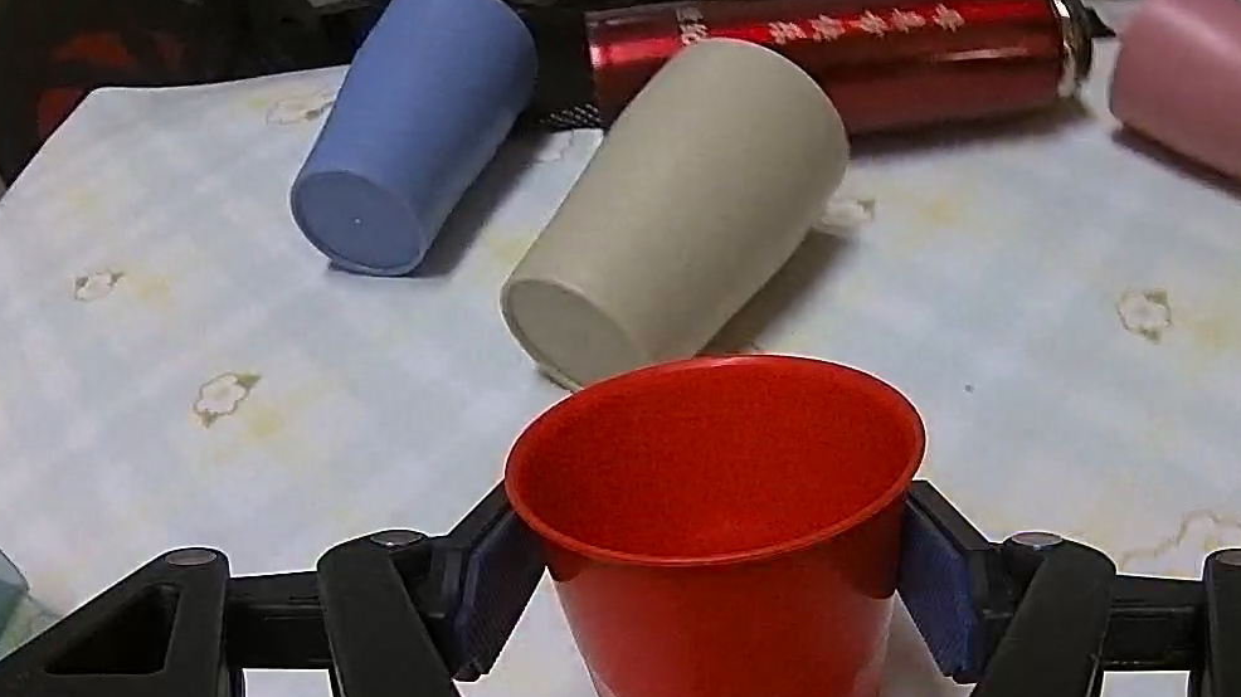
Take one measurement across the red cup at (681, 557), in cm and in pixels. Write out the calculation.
Actual size ≈ 4.8 cm
Opposite edges: (546, 557), (898, 557)
Size in the image = 898 − 546 = 352 px
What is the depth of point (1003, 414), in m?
0.254
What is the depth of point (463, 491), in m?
0.242
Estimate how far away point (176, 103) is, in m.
0.444
